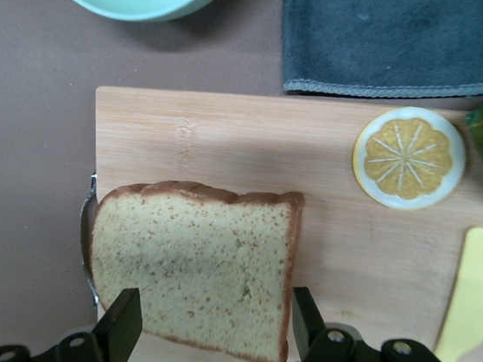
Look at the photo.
Input: From the wrist camera, does the wooden cutting board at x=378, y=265 show up left or right of the gripper?
Output: right
Input: how far in front of the tool tip is the wooden cutting board, along the approach
[centimeters]
Output: 4.2
